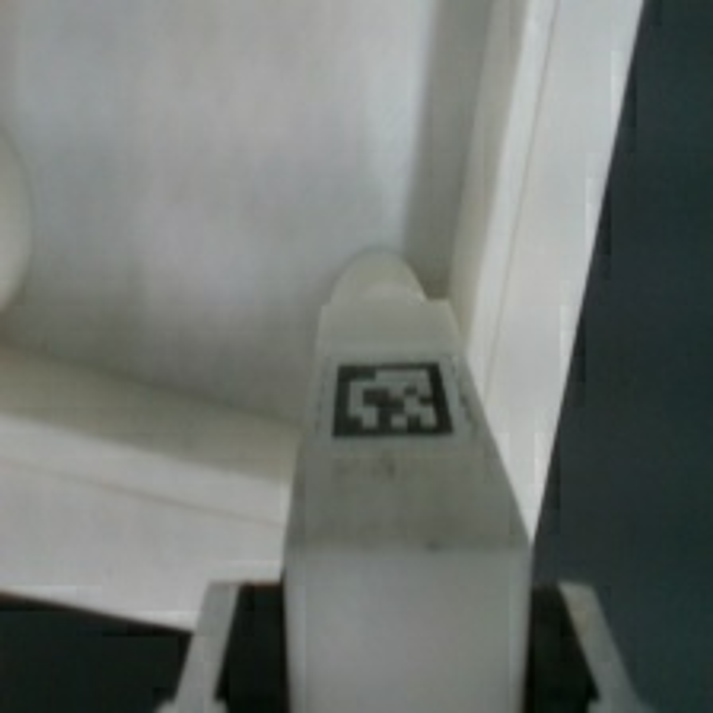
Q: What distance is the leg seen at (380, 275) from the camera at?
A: From the viewpoint of this photo, the leg seen at (380, 275) is 5.4 inches away.
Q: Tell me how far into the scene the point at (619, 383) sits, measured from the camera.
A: The camera is separated from the point at (619, 383) by 6.6 inches.
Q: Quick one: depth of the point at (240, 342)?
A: Looking through the camera, the point at (240, 342) is about 6.0 inches away.
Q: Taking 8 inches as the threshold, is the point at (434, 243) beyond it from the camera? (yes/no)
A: No
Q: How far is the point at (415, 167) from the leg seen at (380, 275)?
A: The estimated distance from the leg seen at (380, 275) to the point at (415, 167) is 1.0 inches.
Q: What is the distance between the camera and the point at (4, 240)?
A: From the look of it, the point at (4, 240) is 5.4 inches from the camera.
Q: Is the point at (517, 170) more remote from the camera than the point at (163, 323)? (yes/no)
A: No
